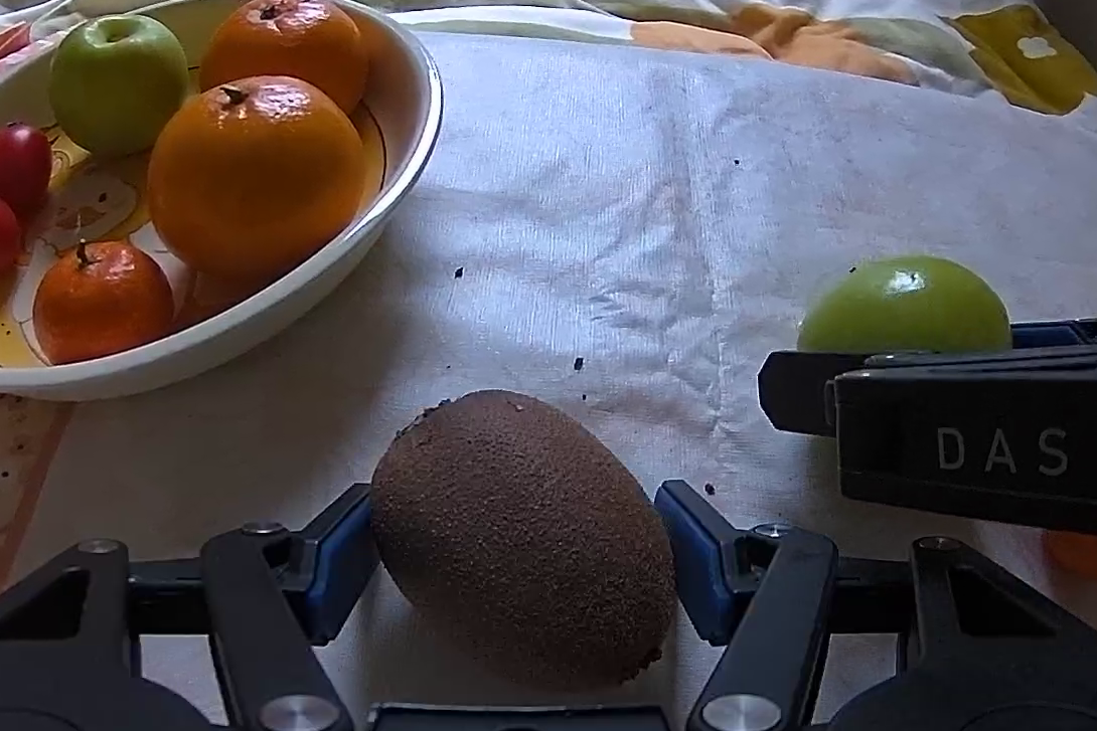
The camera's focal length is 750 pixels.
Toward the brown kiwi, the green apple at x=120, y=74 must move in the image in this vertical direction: down.
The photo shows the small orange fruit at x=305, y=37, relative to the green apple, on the right.
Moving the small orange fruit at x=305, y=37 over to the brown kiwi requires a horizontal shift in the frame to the right.
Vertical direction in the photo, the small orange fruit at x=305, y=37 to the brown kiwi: down.
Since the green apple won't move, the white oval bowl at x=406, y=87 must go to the left in the image to meet it.
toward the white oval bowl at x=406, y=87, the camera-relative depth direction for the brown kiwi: farther
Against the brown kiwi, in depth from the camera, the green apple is farther.
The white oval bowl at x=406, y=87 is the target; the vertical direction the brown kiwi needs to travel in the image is up.
